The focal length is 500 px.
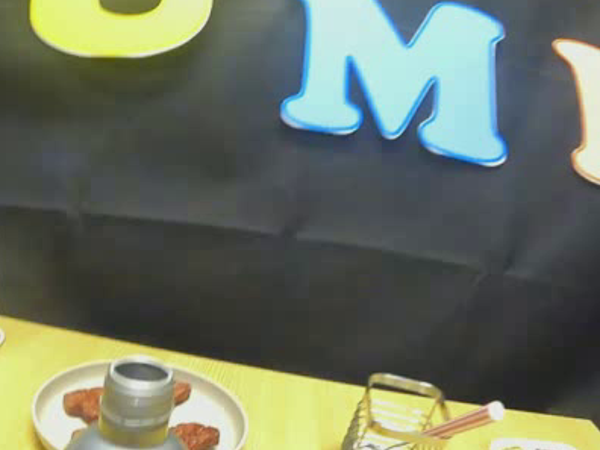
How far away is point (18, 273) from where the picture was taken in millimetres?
657

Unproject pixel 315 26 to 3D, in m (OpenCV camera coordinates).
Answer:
(0.049, -0.314, 0.645)

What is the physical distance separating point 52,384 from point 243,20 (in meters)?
0.583

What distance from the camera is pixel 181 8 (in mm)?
638

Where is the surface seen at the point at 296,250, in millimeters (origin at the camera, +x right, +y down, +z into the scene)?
(-5, 39, 664)

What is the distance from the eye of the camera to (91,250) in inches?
25.88

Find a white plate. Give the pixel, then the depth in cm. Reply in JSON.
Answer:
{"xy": [220, 409], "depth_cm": 43.4}

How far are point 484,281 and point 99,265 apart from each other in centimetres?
55.2

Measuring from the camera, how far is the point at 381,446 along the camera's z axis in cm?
36.6

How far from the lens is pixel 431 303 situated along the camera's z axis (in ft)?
2.213

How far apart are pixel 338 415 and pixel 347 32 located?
0.554 m

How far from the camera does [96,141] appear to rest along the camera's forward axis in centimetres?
64.7

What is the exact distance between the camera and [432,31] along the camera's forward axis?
2.145 feet

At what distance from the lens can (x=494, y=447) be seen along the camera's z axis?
0.464 meters

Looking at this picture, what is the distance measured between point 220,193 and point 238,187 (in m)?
0.026
